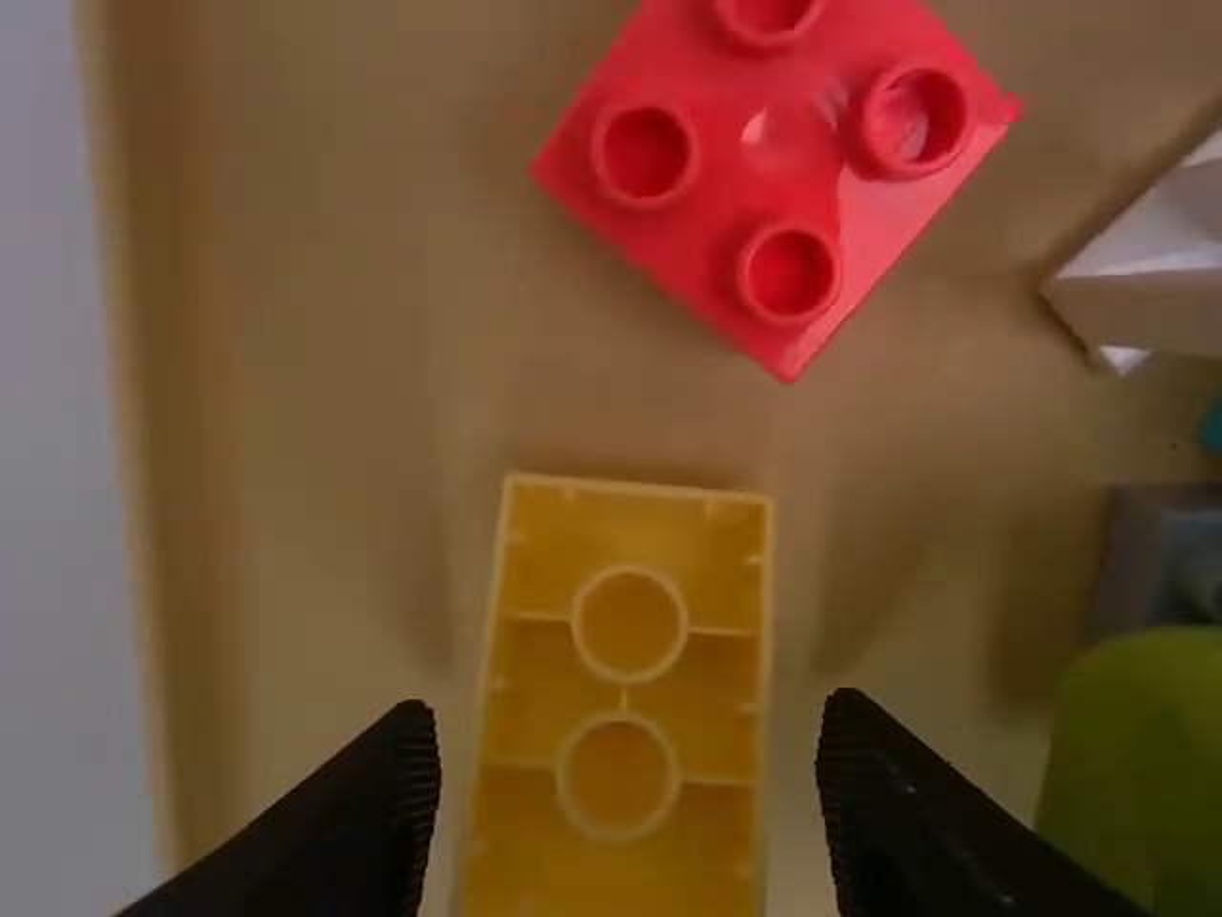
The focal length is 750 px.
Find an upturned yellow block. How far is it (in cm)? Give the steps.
Pixel: (629, 719)
Edge pixels: (482, 695), (763, 706)
Size in pixels = √((763 − 482)² + (706 − 695)²) = 281 px
Real size ≈ 3.2 cm
Distance from the camera = focal length × real size ÷ size in pixels = 750 × 3.2 ÷ 281 = 8.5 cm
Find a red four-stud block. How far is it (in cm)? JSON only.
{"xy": [774, 165], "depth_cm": 6.9}
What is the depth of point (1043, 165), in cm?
8.6
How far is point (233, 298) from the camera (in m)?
0.094
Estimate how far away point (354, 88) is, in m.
0.086
